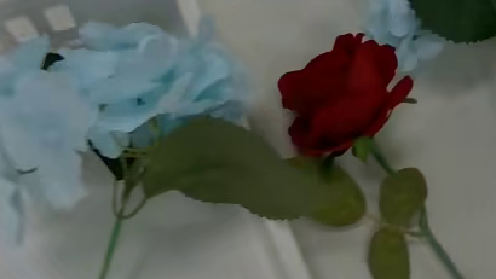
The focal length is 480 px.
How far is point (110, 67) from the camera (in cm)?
22.3
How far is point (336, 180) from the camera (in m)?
0.340
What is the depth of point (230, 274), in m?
0.319
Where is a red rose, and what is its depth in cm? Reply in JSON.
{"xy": [341, 96], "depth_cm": 29.3}
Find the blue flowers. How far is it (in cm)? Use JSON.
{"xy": [99, 96], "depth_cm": 22.1}
